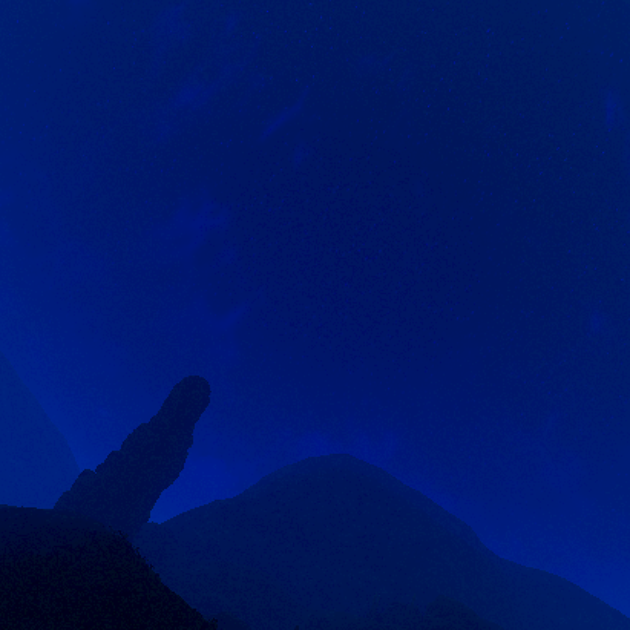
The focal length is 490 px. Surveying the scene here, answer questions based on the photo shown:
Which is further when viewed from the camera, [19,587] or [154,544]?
[154,544]

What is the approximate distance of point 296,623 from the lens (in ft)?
195

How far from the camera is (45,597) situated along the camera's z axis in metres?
26.9

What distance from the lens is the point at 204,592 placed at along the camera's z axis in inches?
2462

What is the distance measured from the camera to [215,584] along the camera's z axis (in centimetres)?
6418

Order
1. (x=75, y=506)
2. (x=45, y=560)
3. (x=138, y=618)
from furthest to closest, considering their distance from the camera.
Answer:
(x=75, y=506)
(x=45, y=560)
(x=138, y=618)

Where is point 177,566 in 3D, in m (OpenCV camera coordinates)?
(-21.84, 40.21, 70.72)

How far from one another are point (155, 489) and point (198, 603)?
16.5 metres

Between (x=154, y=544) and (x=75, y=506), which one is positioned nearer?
(x=75, y=506)

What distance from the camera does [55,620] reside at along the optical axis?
24.8m

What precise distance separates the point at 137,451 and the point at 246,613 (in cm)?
2667

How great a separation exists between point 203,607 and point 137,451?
902 inches

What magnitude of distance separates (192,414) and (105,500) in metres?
18.1

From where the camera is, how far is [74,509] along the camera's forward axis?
5695cm

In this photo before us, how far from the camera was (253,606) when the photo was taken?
62320 millimetres

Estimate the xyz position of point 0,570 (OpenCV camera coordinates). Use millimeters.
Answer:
(-20918, 17226, 29026)

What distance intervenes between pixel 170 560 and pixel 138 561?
43.5m

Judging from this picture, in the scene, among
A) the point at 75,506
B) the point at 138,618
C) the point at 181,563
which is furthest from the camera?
the point at 181,563

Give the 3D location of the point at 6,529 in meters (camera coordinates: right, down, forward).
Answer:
(-28.03, 19.81, 40.25)

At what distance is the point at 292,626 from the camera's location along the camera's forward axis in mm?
59129

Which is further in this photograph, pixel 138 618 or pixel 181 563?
pixel 181 563

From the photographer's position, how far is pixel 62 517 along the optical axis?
45.0 m

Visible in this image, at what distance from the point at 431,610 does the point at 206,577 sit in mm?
31714
